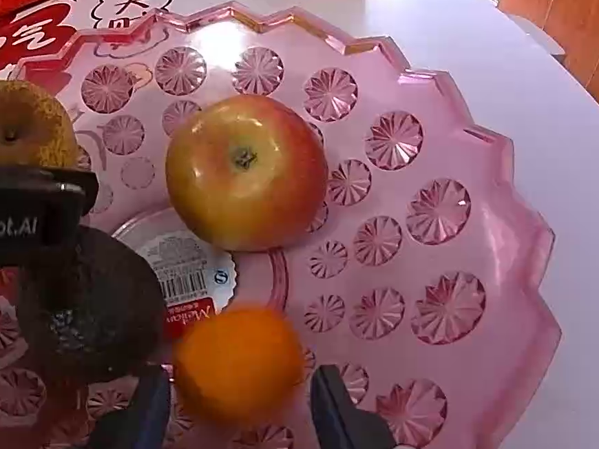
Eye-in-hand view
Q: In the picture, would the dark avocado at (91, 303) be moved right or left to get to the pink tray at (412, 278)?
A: Right
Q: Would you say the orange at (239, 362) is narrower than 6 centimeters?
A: Yep
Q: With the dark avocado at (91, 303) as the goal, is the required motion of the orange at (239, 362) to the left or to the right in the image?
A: Left
